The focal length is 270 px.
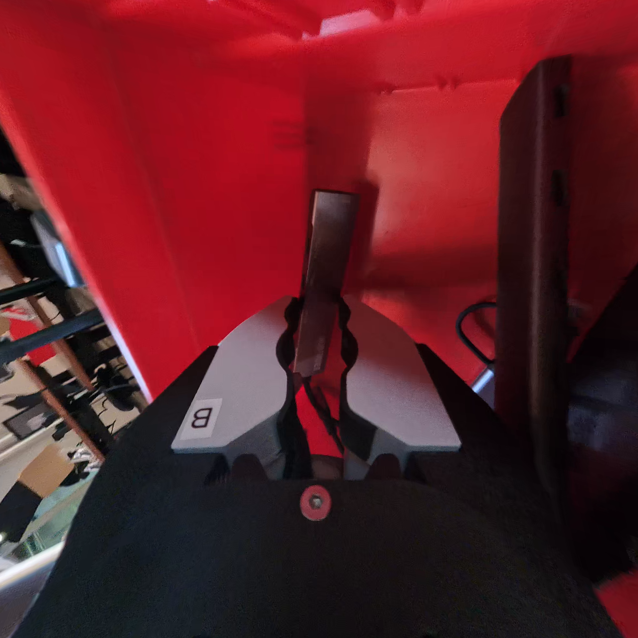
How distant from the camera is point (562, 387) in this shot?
0.06m

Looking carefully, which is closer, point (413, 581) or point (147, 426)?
point (413, 581)

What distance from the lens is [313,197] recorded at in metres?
0.11

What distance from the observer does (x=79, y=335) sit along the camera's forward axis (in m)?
1.56

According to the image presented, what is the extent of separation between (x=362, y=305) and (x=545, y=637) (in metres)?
0.10

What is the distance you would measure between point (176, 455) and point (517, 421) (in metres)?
0.09

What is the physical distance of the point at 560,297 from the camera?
64 mm

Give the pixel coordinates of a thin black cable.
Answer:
(324, 413)

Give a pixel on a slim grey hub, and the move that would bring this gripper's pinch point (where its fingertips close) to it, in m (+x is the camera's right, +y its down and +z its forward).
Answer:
(331, 235), offset (0.007, -0.033, -0.035)

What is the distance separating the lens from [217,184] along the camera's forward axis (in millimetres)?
104

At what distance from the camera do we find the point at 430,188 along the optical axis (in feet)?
0.35

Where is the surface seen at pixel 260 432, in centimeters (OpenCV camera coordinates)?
(-1.5, 2.9, 6.9)

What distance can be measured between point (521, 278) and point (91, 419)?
7.885ft

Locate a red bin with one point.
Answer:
(207,155)

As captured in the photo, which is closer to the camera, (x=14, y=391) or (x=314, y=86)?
(x=314, y=86)

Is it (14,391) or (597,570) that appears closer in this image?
(597,570)

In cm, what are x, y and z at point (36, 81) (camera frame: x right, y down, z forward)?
(-6.5, -5.5, 6.2)

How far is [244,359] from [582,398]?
0.11 meters

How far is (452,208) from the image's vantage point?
0.11 m

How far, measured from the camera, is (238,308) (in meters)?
0.14
